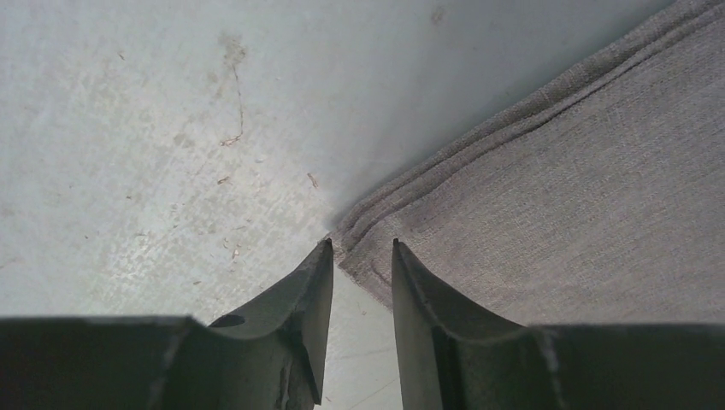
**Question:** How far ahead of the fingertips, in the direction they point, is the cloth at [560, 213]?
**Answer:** about 2.2 cm

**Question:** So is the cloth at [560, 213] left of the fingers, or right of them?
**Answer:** right

